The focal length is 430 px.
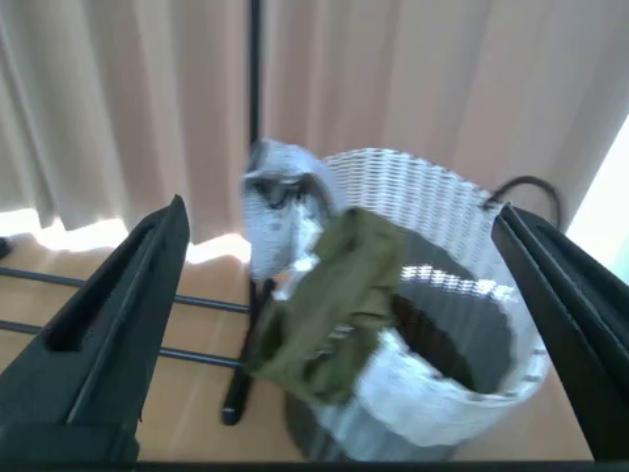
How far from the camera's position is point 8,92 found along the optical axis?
0.921 metres

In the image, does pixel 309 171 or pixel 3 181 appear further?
pixel 3 181

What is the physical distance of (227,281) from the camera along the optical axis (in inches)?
39.06

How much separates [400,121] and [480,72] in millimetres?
189

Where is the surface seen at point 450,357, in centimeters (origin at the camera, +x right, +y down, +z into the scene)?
(23.3, 20.8, 73.2)

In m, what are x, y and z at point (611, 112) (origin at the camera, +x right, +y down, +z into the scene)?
(0.567, -0.237, 0.808)

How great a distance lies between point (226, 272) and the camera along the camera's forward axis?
1.014 meters

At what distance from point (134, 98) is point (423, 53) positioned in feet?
2.053

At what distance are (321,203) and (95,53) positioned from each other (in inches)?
25.93

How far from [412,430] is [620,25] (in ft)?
2.616

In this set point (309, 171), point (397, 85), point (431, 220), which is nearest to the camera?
point (309, 171)

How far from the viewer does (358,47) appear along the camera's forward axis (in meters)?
0.866

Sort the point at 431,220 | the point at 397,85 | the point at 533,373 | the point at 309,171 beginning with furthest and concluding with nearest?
1. the point at 397,85
2. the point at 431,220
3. the point at 309,171
4. the point at 533,373

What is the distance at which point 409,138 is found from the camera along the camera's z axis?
985 mm

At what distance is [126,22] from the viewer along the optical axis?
836 millimetres

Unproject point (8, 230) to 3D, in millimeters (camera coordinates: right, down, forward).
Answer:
(-785, -15, 1079)

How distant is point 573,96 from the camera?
850mm

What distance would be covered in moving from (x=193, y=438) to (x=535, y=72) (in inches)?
37.86

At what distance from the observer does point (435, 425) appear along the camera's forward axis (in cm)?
41.4

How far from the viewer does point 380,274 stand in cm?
41.4

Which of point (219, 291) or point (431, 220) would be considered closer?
point (431, 220)

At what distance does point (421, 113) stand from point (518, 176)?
27.2 centimetres

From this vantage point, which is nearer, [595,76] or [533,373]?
[533,373]
